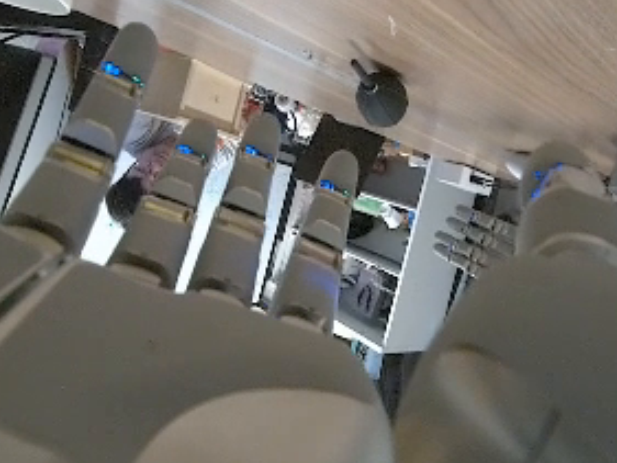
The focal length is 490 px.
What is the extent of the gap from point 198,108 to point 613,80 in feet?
2.157

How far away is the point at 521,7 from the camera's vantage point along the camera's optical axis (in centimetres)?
27.6

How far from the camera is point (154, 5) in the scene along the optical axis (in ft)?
1.606

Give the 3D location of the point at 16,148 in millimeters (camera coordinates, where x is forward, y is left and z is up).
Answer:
(784, 477, 128)

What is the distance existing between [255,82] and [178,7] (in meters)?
0.309

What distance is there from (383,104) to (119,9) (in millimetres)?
328

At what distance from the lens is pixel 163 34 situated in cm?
62.0

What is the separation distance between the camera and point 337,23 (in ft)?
1.285

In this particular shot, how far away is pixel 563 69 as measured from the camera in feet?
1.171

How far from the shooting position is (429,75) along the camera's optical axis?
1.559 feet

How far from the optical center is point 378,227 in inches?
108.74

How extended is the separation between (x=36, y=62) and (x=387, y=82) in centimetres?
61.3

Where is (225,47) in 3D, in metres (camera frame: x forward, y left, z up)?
(0.599, 0.106, 0.218)

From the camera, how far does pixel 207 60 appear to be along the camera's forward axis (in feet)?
2.360

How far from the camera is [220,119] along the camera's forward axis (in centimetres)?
89.6

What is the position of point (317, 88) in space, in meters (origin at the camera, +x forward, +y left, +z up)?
(0.692, -0.013, 0.194)
